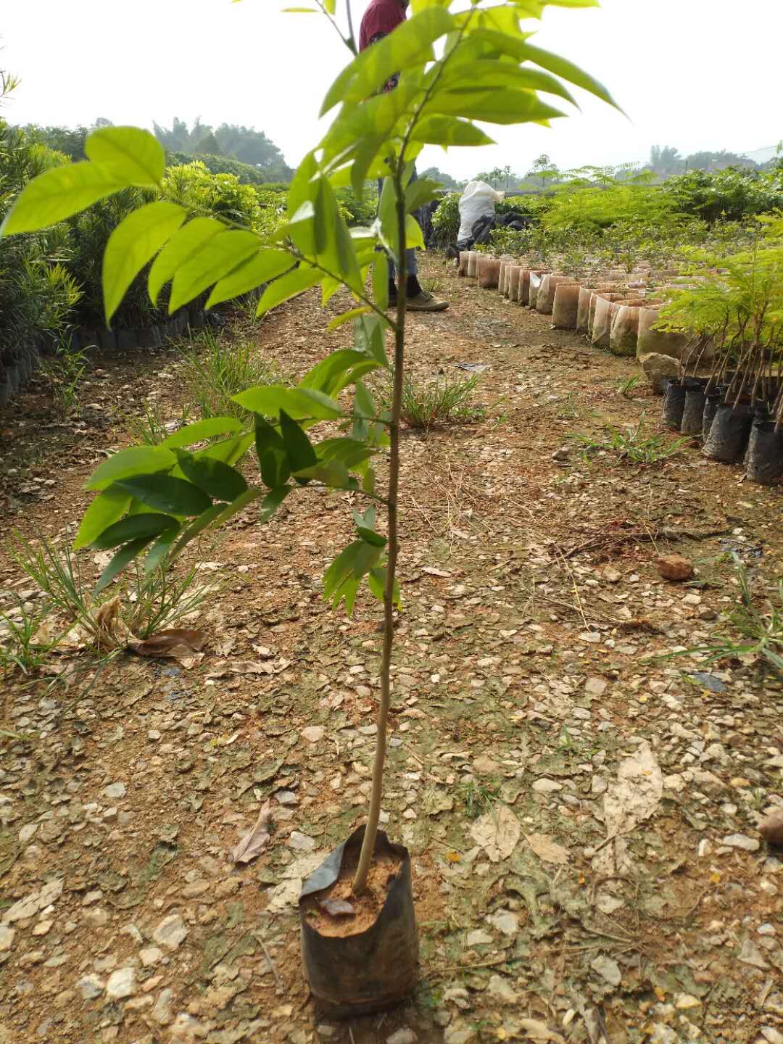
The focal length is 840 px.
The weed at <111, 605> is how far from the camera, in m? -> Roughly 1.21 m
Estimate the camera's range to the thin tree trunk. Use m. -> Roughly 0.67 m
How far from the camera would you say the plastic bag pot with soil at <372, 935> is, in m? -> Roughly 0.74 m
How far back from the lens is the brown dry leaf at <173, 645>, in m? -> Roughly 1.22 m
